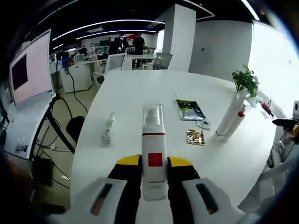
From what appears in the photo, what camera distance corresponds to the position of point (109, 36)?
3.230 m

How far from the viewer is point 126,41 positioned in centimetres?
332.3

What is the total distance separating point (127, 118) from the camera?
1.180 feet

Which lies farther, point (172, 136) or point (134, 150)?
point (172, 136)

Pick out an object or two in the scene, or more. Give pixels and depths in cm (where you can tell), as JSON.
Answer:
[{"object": "potted plant", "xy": [246, 80]}, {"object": "tall white tube", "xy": [227, 119], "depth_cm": 23.3}, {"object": "green sachet", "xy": [190, 109], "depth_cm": 42.5}, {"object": "small white tube", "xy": [108, 128], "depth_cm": 27.3}, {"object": "whiteboard", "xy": [30, 68]}, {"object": "red-pump bottle", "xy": [238, 122]}]

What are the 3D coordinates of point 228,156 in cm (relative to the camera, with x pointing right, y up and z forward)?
(26.1, -15.3, 23.1)

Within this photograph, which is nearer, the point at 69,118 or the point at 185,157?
the point at 185,157

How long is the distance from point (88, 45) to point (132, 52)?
97.89 inches

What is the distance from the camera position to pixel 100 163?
20.9 cm

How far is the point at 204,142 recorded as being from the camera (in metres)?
0.285

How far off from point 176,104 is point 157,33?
5.853m

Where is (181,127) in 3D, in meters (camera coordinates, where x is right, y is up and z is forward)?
(0.107, -0.056, 0.341)

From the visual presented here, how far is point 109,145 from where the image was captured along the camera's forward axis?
0.853 ft

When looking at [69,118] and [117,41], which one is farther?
[117,41]

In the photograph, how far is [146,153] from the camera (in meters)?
0.103

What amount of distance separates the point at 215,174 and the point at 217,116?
308mm

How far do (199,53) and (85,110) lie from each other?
3.779 meters

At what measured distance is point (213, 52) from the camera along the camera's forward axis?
85.58 inches
